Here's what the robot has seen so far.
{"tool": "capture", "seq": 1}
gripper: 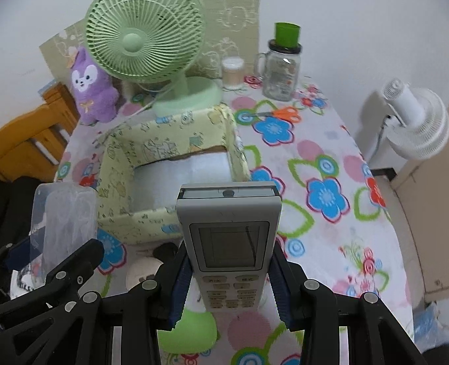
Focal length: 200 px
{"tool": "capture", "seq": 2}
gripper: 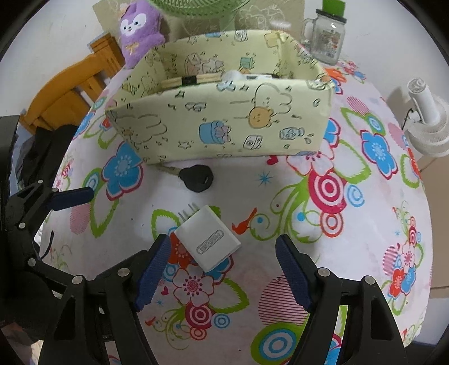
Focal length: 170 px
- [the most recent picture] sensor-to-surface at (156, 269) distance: 3.4 in
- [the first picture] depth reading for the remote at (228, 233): 3.5 in
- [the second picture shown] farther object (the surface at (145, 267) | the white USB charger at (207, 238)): The white USB charger at (207, 238)
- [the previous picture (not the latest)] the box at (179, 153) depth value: 13.3 in
